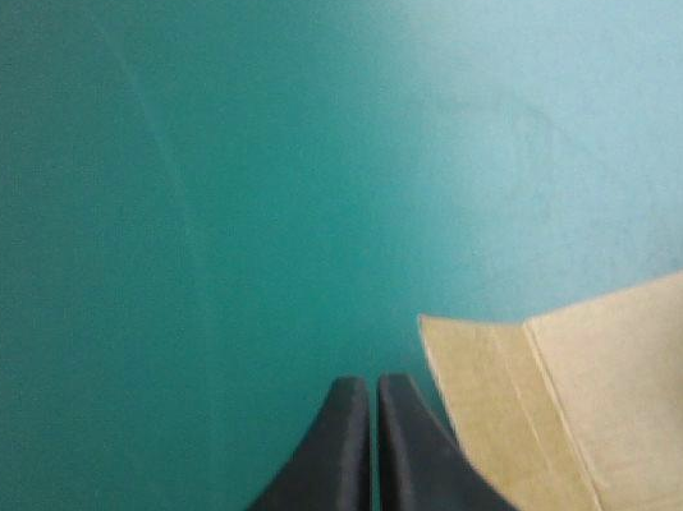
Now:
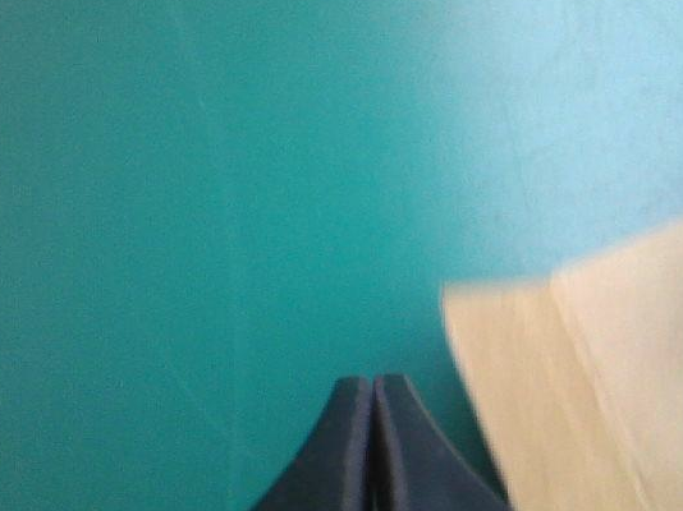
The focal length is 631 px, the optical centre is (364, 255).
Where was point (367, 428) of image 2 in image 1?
on the gripper
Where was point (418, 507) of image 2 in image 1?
on the gripper
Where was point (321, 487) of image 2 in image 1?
on the gripper
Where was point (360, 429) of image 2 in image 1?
on the gripper
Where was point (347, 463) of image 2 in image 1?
on the gripper
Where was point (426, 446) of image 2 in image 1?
on the gripper
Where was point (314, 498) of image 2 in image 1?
on the gripper
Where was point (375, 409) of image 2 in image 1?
on the gripper
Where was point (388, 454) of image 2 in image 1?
on the gripper
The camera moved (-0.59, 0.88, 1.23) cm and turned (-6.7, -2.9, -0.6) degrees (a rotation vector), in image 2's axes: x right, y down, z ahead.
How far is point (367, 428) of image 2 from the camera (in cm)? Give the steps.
Same point in image 1: it moves with the camera, so can't triangulate
Depth by eye ≈ 9.6 cm
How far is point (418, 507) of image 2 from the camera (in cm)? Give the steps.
Same point in image 1: it moves with the camera, so can't triangulate
Depth by eye ≈ 7.4 cm
